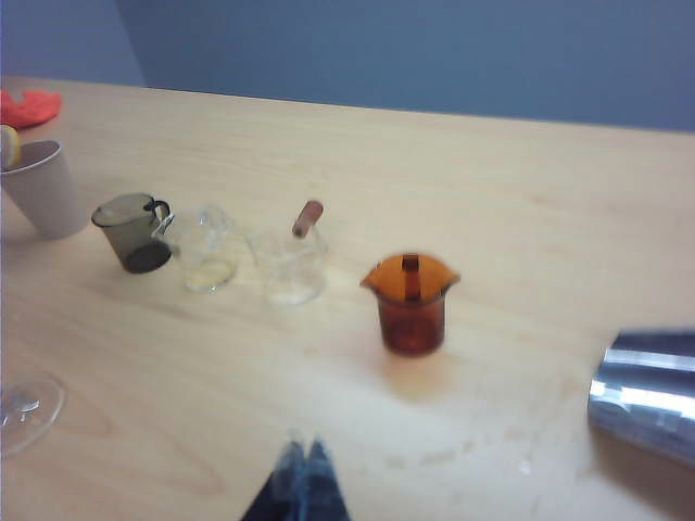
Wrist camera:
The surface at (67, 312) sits 0.460 m from the camera.
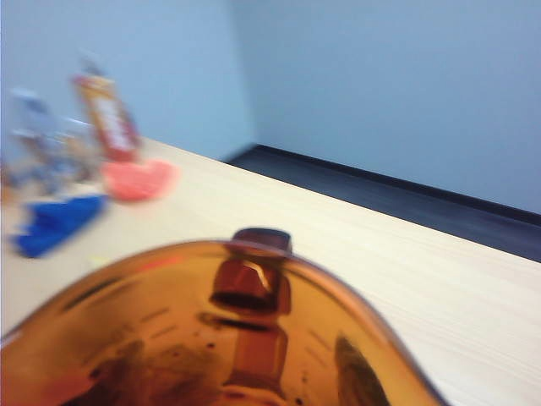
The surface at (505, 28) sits 1.330 m from the camera.
